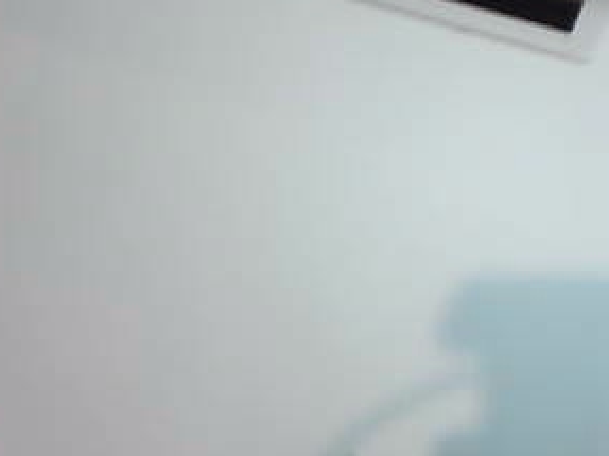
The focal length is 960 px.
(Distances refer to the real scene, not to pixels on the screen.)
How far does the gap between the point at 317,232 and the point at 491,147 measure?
0.294ft

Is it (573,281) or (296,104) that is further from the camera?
(296,104)

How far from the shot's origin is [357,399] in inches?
16.38

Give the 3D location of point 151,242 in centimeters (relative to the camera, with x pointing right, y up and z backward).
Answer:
(-6.9, -0.6, -46.3)

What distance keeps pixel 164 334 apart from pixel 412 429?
11.8 cm

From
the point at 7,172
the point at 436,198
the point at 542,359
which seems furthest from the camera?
the point at 7,172

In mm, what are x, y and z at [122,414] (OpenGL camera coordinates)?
(-76, -78, -436)

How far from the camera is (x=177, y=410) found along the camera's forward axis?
43.2 centimetres

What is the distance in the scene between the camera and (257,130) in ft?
1.548

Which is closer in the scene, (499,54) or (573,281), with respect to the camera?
(573,281)

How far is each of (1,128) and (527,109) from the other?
257mm

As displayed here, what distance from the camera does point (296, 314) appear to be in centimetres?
43.5

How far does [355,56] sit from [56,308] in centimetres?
18.0

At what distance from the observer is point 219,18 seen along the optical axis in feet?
1.639

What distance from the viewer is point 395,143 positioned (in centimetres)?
45.4

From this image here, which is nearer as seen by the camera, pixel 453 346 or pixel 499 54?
pixel 453 346

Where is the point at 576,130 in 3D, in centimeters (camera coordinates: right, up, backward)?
(12.6, 4.5, -43.7)

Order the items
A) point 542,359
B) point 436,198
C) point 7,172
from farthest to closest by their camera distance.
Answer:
point 7,172
point 436,198
point 542,359

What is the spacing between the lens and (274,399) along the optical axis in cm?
42.4

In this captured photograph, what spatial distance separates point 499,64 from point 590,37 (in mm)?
47

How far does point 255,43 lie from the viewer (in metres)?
0.490

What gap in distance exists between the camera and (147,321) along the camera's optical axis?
0.449 metres

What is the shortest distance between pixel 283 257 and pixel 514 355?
11.3 cm
